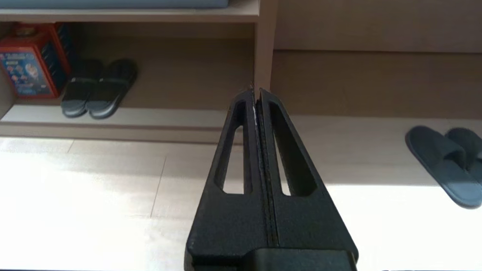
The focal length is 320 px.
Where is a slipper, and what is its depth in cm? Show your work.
Position in the image: (438, 154)
Endpoints: (433, 177), (464, 151)
Size in pixels = √((464 - 433)² + (177 - 151)²) = 40 px
Physical size ≈ 10.9 cm
Distance = focal length × physical size / size in pixels = 320 × 10.9 / 40 = 87.2 cm
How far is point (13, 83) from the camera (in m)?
0.981
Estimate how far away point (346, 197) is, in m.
0.831
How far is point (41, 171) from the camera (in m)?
0.909
